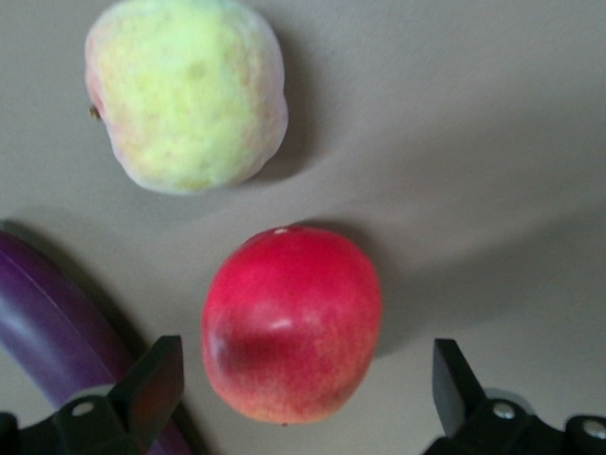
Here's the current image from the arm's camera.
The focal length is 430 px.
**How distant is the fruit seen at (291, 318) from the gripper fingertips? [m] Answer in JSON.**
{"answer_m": 0.02}

